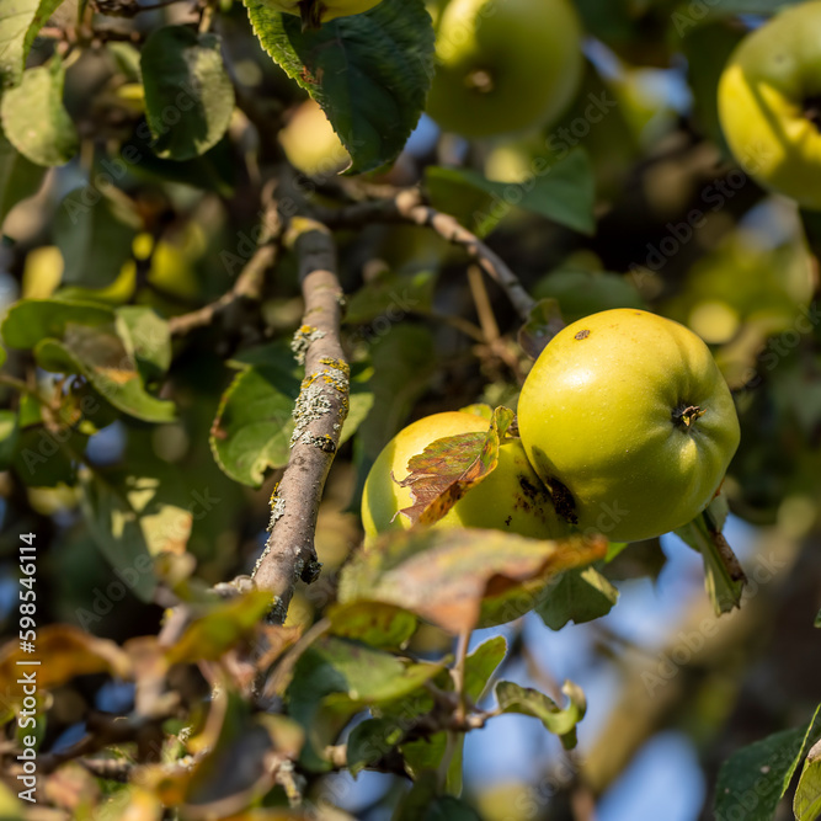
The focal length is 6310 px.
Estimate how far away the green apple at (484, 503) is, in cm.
196.6
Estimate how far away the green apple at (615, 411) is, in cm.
195.2
